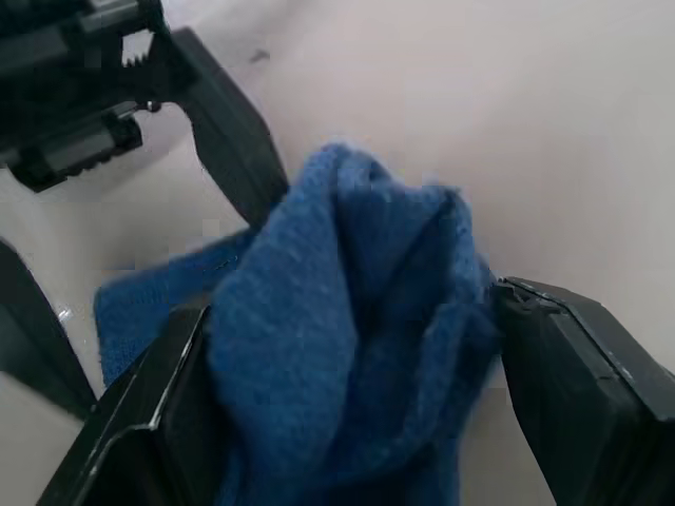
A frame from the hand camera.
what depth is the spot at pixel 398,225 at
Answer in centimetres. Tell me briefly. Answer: Close to 8 cm.
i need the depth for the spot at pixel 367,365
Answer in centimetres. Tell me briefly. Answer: That's 8 cm.
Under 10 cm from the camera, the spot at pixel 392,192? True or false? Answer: true
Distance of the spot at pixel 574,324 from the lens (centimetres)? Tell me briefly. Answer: 7 cm from the camera.
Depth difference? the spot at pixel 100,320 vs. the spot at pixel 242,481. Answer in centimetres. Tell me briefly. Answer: Close to 4 cm.
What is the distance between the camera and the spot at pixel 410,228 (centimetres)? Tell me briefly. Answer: I'd estimate 8 cm.
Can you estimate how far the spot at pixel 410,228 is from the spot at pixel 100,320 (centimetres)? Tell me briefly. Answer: Straight line: 8 cm.
